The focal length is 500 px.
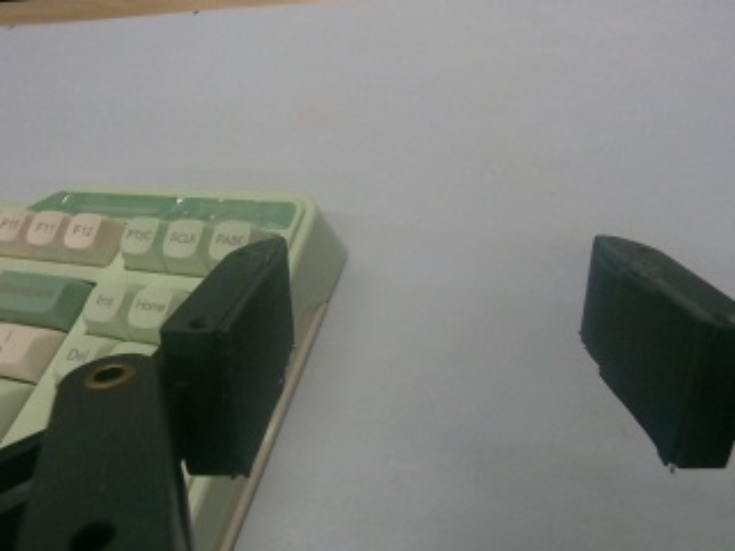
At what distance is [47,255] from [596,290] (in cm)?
19.6

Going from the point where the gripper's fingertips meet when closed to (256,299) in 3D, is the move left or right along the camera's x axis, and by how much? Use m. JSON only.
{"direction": "left", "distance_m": 0.035}

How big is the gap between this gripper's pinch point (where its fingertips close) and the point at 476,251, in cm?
8.6

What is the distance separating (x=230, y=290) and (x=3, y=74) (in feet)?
1.457

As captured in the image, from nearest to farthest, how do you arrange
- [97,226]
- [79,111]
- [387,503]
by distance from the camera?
1. [387,503]
2. [97,226]
3. [79,111]

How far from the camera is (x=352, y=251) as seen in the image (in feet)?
0.684

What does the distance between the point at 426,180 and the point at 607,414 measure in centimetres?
12.4

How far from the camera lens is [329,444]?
16.2 centimetres

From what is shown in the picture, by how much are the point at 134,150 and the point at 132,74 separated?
3.79 inches

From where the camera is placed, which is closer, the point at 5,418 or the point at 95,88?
the point at 5,418

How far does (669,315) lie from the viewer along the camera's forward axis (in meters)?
0.074

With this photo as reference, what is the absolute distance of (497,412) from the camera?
0.505 feet

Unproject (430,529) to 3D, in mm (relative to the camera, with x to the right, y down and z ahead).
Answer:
(18, 72, 140)

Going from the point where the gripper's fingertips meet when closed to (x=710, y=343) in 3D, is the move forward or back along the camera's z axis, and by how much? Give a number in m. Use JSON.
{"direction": "back", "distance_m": 0.044}

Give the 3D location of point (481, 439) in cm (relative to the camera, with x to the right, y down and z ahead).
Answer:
(3.5, 5.0, 15.0)

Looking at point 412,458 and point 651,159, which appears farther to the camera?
point 651,159

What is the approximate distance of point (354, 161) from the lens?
0.241 meters

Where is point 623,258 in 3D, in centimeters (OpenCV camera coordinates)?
(4.6, -0.3, 8.7)

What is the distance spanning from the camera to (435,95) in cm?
25.9

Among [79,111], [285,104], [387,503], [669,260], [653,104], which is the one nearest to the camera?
[669,260]

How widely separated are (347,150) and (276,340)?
0.172 m

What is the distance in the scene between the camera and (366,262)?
20.3cm

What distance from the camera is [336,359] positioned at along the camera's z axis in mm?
180

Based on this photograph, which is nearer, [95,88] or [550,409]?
[550,409]

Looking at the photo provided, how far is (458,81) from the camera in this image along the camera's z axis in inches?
10.30

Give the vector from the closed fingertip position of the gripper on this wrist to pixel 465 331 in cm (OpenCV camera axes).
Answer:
(1.7, 1.3, 6.2)

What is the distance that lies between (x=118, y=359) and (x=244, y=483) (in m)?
0.094
